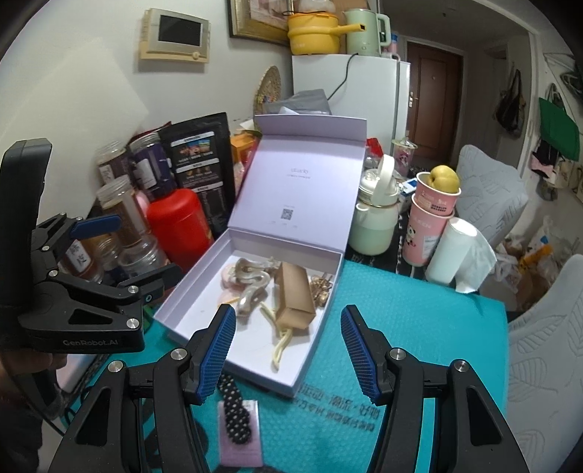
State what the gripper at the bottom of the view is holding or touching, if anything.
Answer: The gripper's jaws are open and it isn't holding anything.
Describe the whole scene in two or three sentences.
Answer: An open lavender box holding several small items, including a brownish-gold rectangular case, sits on a teal-covered table. Jars, a black bag, a red container, a pale green canister and pink tubs stand around the back of the table, with a white fridge and a doorway behind. Open black gripper jaws are at the bottom, and another black device reaches in from the left.
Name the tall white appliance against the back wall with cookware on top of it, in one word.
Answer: Fridge
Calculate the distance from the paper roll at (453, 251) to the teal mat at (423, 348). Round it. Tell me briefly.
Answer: Roughly 17 cm.
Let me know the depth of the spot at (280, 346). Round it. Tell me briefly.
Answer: The spot at (280, 346) sits about 28 cm away.
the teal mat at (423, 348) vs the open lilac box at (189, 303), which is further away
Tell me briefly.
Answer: The farther one is the open lilac box.
